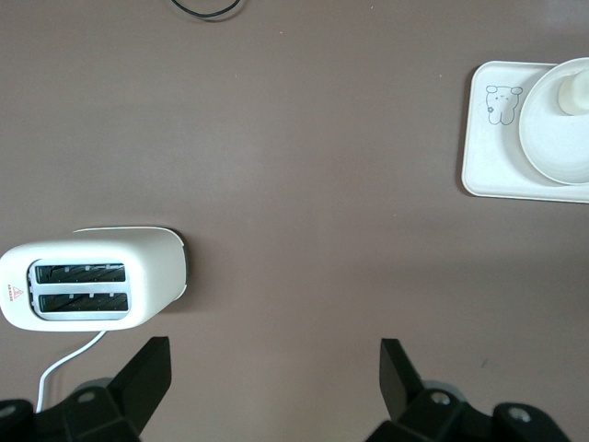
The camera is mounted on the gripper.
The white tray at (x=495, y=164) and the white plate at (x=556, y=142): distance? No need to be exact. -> Just about 106 millimeters.
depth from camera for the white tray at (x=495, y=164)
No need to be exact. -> The depth is 601 millimeters.
